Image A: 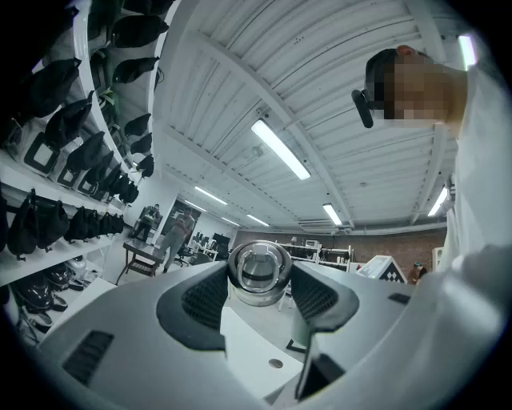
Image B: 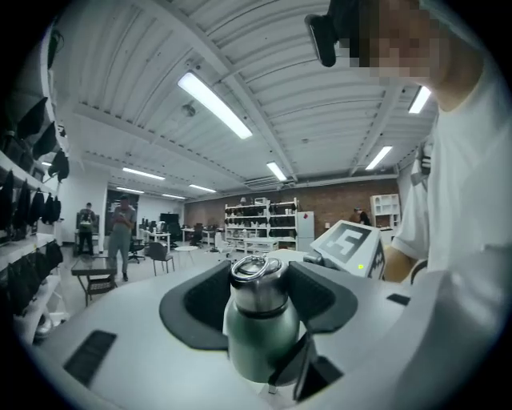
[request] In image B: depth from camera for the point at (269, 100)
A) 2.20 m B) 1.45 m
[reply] B
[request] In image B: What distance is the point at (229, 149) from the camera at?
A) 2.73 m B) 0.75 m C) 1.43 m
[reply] A
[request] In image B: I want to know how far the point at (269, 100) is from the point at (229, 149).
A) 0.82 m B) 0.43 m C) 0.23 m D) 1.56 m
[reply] D
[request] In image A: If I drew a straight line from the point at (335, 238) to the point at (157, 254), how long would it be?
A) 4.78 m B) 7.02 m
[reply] A
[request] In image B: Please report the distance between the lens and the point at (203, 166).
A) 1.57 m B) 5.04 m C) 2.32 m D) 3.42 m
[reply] D
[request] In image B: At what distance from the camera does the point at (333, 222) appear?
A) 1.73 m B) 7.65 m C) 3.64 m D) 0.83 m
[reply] C
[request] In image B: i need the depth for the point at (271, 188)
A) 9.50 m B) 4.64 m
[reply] B
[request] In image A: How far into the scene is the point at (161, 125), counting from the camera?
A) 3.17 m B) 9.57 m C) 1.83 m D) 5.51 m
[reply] C
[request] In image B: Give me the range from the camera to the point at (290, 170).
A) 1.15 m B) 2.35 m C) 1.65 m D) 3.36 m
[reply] D
